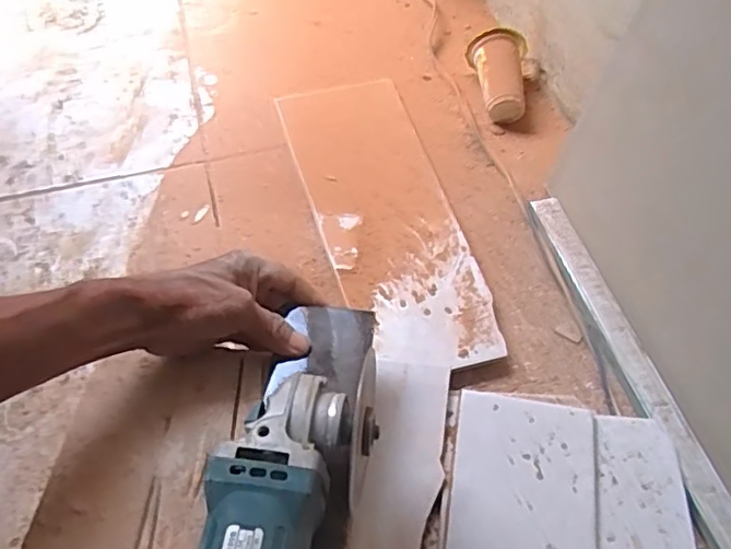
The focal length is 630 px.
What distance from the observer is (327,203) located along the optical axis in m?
0.647

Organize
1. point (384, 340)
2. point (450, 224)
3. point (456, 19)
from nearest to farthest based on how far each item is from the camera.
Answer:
point (384, 340), point (450, 224), point (456, 19)

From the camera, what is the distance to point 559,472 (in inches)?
18.05

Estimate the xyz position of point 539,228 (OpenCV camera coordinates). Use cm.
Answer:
(17.5, -4.7, 63.2)

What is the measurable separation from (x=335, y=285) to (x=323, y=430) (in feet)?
0.792

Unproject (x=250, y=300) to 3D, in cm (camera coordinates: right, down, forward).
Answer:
(-7.9, 1.8, 43.3)

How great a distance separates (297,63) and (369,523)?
22.54 inches

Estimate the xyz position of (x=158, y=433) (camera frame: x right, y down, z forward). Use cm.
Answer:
(-14.3, 11.0, 43.3)

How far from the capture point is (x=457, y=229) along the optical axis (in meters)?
0.619

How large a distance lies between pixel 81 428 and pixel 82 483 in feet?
0.129

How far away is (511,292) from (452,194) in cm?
13.4

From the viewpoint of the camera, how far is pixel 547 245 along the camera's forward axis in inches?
24.36

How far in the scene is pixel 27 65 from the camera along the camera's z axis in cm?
81.9

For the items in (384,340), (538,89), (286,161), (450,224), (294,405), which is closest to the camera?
(294,405)

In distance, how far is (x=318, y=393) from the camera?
38.1 cm

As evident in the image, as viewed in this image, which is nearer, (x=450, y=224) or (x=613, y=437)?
(x=613, y=437)

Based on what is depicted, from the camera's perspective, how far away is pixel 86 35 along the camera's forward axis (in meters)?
0.861

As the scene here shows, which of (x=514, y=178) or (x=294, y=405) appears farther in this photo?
(x=514, y=178)

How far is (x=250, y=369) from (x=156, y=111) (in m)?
0.423

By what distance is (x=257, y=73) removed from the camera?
792 millimetres

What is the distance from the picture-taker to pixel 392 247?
1.988ft

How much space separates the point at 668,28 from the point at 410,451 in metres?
0.392

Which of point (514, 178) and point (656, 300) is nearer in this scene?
point (656, 300)
